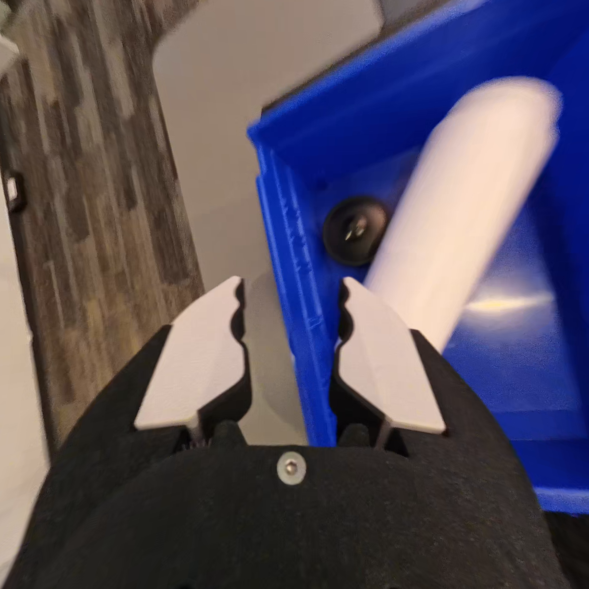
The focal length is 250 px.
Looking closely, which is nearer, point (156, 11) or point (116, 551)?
point (116, 551)

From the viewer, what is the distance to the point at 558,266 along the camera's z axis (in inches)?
7.47

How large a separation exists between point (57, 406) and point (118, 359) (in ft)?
2.551

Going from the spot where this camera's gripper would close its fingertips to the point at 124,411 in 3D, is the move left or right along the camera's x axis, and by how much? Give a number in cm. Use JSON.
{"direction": "left", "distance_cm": 4.2}

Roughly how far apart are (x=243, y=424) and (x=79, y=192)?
204.4 centimetres

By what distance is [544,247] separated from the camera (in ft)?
0.631

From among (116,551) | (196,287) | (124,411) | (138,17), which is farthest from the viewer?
(138,17)

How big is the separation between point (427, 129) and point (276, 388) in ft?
0.943

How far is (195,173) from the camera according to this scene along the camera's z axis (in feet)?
1.040

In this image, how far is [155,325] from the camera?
1.368m

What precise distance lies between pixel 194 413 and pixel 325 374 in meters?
0.146

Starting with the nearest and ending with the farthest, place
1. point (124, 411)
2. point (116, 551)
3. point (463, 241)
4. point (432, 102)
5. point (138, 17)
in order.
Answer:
point (116, 551) → point (124, 411) → point (463, 241) → point (432, 102) → point (138, 17)

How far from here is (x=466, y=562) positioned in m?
0.039

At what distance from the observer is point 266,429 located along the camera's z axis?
0.291 m

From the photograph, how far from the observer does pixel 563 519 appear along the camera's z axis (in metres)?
0.181

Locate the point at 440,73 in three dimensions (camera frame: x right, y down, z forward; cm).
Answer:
(9.3, -14.0, 15.6)

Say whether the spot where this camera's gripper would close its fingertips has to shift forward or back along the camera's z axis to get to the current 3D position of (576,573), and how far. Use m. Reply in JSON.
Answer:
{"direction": "forward", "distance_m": 0.033}

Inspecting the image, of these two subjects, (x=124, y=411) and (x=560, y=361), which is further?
(x=560, y=361)

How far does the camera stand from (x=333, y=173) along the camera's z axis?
23.9cm

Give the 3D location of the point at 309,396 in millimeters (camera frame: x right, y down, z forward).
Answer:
(11, 72, 173)

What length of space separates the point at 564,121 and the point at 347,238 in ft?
0.530

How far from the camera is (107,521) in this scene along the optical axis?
0.042 meters

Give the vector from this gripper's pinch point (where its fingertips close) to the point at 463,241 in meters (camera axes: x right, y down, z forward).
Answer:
(0.106, -0.025, 0.008)

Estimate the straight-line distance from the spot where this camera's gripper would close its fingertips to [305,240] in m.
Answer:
0.080

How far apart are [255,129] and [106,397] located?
175 mm

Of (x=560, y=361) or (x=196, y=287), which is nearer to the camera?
(x=560, y=361)

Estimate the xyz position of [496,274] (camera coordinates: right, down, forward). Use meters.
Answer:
(0.168, -0.017, 0.205)
